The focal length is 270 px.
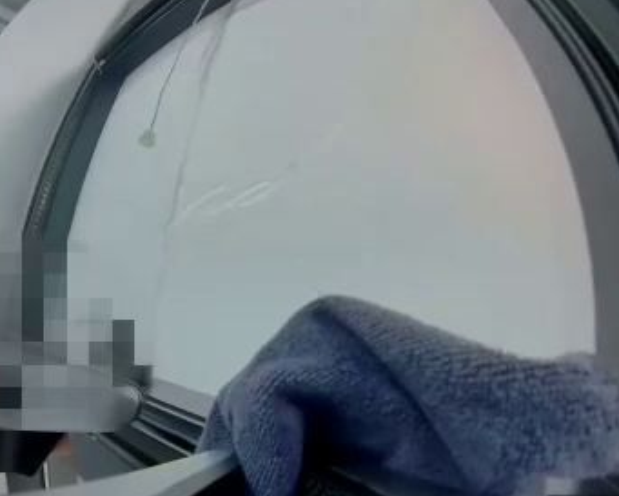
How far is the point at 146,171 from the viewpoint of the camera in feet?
1.284

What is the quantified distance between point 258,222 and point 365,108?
14.4 cm

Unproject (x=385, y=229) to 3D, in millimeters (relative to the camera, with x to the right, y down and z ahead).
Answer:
(56, -14, 204)

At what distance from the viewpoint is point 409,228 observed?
198 millimetres

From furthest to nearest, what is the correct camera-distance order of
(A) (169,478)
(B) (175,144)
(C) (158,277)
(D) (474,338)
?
(B) (175,144) → (C) (158,277) → (D) (474,338) → (A) (169,478)

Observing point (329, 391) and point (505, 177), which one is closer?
point (329, 391)

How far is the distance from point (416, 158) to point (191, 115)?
12.90 inches

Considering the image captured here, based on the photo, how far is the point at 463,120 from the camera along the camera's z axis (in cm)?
20.9

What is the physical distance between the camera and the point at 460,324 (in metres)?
0.160

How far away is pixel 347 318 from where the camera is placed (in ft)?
0.296

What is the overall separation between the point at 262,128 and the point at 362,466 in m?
0.314

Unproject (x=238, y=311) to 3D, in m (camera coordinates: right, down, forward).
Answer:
(-0.062, 0.055, 0.232)

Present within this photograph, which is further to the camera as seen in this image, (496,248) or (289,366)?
(496,248)

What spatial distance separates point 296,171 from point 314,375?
211mm

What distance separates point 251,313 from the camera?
0.226 metres

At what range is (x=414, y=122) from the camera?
0.226 metres

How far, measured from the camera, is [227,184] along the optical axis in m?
0.293
